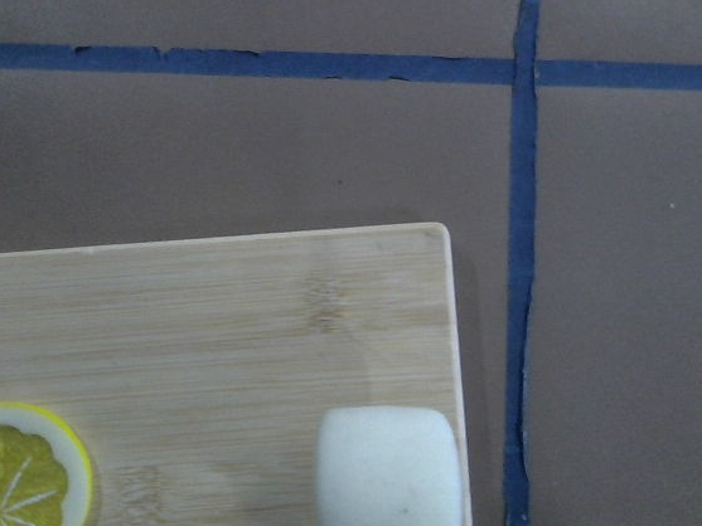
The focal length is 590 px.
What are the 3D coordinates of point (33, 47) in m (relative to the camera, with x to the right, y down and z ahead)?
(-0.118, -0.080, 0.214)

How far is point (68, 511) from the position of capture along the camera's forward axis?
0.605ft

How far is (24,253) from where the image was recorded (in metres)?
0.196

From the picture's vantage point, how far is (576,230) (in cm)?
21.2

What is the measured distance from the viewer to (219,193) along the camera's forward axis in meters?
0.211

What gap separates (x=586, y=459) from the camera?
0.680 ft

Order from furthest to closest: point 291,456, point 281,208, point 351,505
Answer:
point 281,208 → point 291,456 → point 351,505

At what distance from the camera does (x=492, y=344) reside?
0.209 metres

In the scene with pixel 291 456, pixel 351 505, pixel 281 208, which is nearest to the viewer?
pixel 351 505

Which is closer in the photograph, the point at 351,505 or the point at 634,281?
the point at 351,505

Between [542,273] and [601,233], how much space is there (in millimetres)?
26

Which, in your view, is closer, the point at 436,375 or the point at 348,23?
the point at 436,375

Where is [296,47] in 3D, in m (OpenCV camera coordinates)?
(-0.020, -0.080, 0.215)

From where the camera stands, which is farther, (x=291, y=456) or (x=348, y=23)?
(x=348, y=23)

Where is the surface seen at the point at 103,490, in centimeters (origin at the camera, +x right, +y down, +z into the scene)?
(-7.9, 7.3, 18.8)

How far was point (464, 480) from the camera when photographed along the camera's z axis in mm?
202

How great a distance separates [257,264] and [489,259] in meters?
0.082

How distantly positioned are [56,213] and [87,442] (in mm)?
82

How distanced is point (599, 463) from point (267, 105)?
0.570 feet

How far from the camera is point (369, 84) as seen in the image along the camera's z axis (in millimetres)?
215

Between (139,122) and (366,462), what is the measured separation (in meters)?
0.147

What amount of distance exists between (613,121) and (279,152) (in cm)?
12.3

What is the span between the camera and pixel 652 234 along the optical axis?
21.3 centimetres
